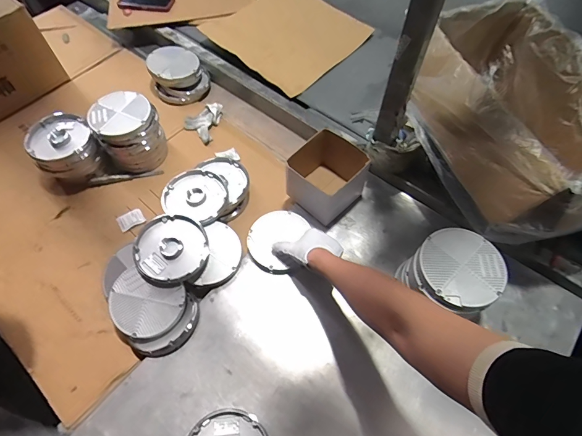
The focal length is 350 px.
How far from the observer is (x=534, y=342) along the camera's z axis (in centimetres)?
70.8

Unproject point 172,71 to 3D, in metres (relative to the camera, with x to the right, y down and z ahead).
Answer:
(-0.344, -0.426, 1.031)

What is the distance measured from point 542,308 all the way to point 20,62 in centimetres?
145.3

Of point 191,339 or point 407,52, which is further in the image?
point 191,339

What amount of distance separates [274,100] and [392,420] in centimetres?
81.7

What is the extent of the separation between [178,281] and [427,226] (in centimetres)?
56.3

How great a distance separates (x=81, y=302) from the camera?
0.755 m

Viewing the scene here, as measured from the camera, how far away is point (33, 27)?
986 mm

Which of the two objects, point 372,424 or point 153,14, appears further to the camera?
point 153,14

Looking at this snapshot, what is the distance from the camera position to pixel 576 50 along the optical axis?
2.587 ft

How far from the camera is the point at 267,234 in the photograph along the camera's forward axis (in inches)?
30.60

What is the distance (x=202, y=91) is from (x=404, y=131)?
641mm

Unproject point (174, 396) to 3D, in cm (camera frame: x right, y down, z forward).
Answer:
(-20.8, 31.9, 63.3)

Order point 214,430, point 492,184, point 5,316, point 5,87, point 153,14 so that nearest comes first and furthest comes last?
point 214,430 < point 492,184 < point 5,316 < point 5,87 < point 153,14

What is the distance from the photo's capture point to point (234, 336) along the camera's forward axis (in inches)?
26.72

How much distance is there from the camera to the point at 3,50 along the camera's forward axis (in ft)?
3.142

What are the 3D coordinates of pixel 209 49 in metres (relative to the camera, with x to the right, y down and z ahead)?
(-0.260, -0.535, 1.127)

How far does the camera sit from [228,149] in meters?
0.960

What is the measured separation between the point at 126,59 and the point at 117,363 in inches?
38.33

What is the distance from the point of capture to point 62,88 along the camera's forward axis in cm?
112.6

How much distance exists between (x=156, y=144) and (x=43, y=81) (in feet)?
1.611

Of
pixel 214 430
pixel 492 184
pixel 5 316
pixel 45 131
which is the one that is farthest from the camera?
pixel 45 131

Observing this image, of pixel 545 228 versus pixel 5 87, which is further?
pixel 5 87
